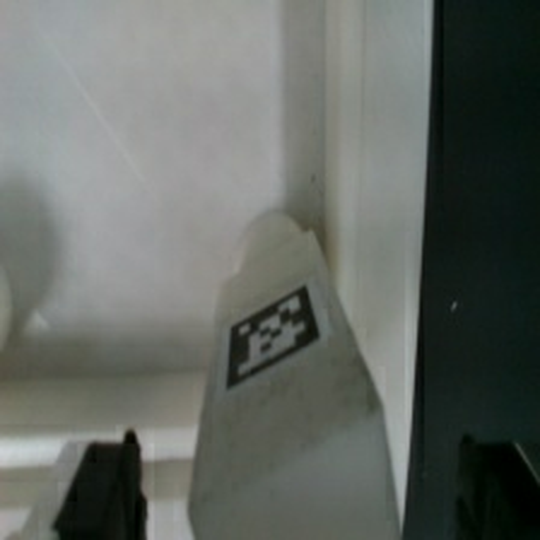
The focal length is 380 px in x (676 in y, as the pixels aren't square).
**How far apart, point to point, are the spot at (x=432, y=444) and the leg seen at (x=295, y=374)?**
4.7 inches.

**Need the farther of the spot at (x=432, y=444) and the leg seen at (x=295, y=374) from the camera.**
The spot at (x=432, y=444).

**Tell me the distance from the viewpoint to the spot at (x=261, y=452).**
2.4 inches.

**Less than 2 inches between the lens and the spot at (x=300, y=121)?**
No.

